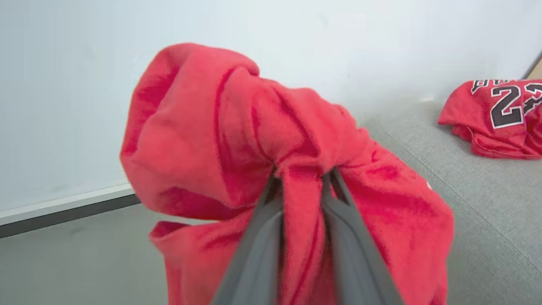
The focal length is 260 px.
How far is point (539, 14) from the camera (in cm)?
103.1
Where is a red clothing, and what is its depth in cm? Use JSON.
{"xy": [222, 124], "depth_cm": 9.2}
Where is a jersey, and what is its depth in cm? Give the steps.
Position in the image: (514, 116)
Edges: (514, 158), (515, 80)
Size in the image = sqrt((515 - 514)**2 + (158 - 80)**2) = 78 px
Physical size ~ 12.9 cm
Distance from the camera = focal length * physical size / size in the image = 260 * 12.9 / 78 = 43.0 cm
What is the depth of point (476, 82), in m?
0.467
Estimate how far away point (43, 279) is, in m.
0.458
